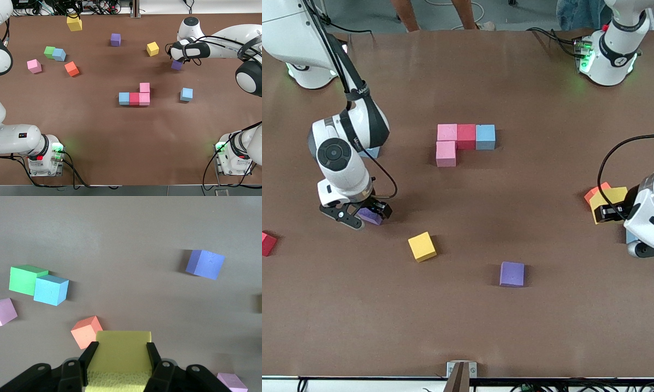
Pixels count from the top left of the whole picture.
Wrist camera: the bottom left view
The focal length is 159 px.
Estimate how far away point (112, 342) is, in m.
0.164
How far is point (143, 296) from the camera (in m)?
0.462
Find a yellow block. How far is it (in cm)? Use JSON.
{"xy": [120, 355], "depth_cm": 14.5}
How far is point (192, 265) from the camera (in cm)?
40.1
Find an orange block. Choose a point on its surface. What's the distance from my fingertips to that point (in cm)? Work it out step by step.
Where the fingertips would meet: at (122, 355), depth ≈ 16.4 cm
Orange block: at (86, 332), depth ≈ 42.3 cm
Forward = object depth − fingertip depth = 42.3 − 16.4 = 25.9 cm
Right of the fingertips ≈ -11.2 cm
Down from the fingertips ≈ 3.5 cm
Distance = √(forward² + right² + down²) = √(25.9² + (-11.2)² + 3.5²) = 28.4 cm
